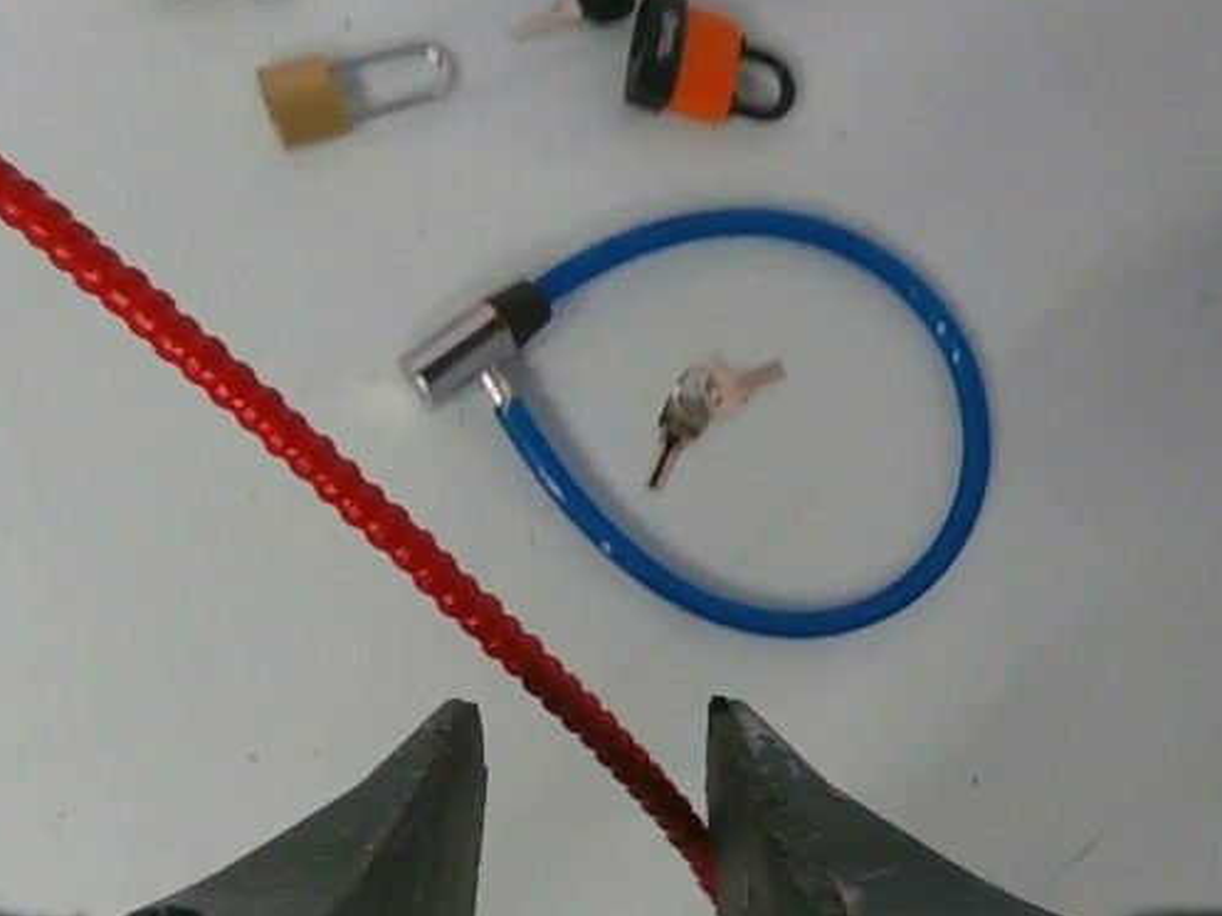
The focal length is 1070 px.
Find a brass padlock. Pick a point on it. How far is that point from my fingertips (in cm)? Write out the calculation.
Where the fingertips would meet: at (594, 711), depth: about 14.9 cm
Brass padlock: at (317, 102), depth: about 39.8 cm
Forward = object depth - fingertip depth = 39.8 - 14.9 = 24.9 cm
Right of the fingertips: about -10.5 cm
Down from the fingertips: about -20.1 cm
Distance = sqrt(forward^2 + right^2 + down^2) = sqrt(24.9^2 + (-10.5)^2 + (-20.1)^2) = 33.7 cm
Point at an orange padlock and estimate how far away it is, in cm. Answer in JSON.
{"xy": [687, 55], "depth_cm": 42.3}
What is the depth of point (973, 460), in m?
0.468
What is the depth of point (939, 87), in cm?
47.8
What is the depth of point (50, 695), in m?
0.379
